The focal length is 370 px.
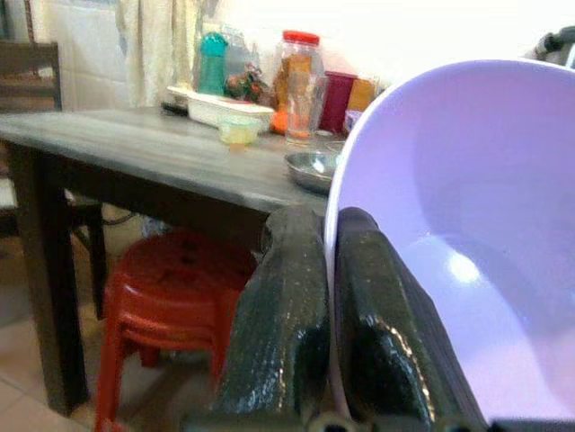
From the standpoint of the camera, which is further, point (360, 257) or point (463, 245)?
point (463, 245)

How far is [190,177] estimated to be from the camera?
491mm

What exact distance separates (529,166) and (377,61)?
973 mm

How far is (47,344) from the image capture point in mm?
830

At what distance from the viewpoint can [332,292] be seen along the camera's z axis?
7.7cm

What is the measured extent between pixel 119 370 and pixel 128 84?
2.958 feet

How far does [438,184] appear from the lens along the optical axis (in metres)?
0.14

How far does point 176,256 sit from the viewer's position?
81.0cm

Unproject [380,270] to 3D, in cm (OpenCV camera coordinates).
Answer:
(1.7, 1.1, 6.6)

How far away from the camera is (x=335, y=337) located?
7.0 centimetres

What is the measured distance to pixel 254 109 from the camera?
0.82 metres

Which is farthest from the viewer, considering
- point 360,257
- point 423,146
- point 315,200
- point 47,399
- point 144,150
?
point 47,399

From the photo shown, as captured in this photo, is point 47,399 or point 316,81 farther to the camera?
point 47,399

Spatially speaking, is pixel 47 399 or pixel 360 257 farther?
pixel 47 399

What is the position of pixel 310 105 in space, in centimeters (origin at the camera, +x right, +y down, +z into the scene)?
(4.7, -21.5, 76.1)

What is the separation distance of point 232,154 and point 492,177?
55.7 centimetres

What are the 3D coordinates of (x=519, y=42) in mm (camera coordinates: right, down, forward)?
(569, -405, 892)

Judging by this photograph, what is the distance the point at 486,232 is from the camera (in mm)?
141

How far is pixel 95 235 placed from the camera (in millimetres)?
1077

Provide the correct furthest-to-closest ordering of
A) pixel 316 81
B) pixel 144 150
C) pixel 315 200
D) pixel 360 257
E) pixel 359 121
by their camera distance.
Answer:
pixel 316 81, pixel 144 150, pixel 315 200, pixel 359 121, pixel 360 257

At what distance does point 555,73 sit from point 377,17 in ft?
3.27

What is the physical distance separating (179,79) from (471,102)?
1196 millimetres

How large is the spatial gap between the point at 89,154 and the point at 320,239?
554 millimetres
